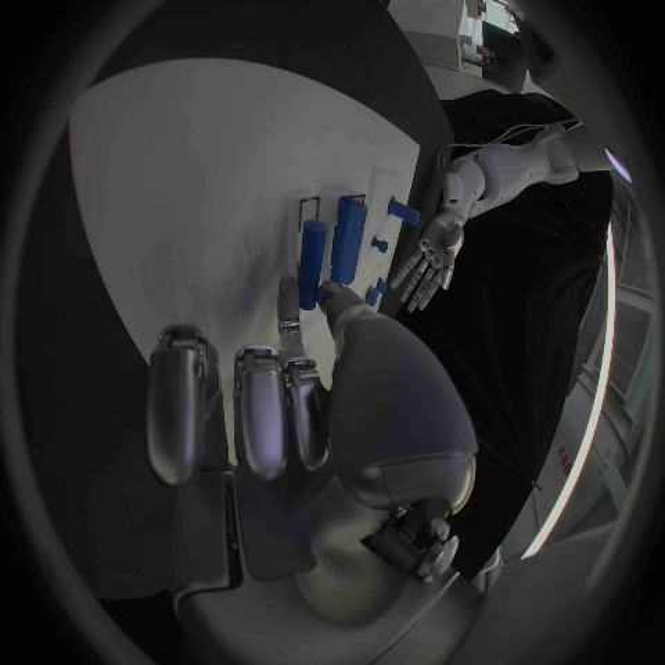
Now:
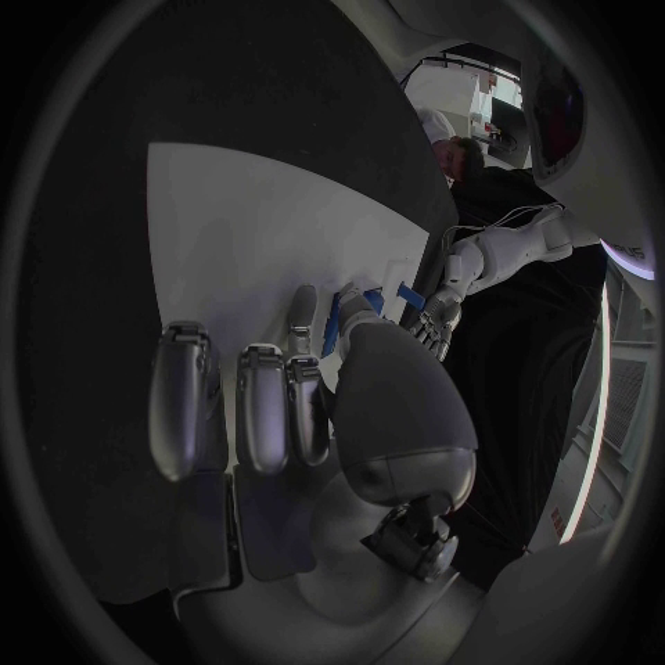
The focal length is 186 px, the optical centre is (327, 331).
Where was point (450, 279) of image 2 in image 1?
[450, 199]
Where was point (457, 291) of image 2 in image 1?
[458, 213]
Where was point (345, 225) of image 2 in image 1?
[309, 123]
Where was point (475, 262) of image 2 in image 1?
[476, 181]
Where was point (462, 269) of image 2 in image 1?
[461, 188]
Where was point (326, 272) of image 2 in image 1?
[292, 181]
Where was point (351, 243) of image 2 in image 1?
[320, 145]
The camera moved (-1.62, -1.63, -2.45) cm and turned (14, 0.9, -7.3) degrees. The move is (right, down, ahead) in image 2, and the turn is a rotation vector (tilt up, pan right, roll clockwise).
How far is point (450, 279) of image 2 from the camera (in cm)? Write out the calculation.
Same point in image 1: (450, 199)
Lens distortion: too large to triangulate
Depth ~ 40.3 cm
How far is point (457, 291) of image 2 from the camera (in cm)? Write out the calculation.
Same point in image 1: (458, 213)
Lens distortion: too large to triangulate
Depth ~ 40.1 cm
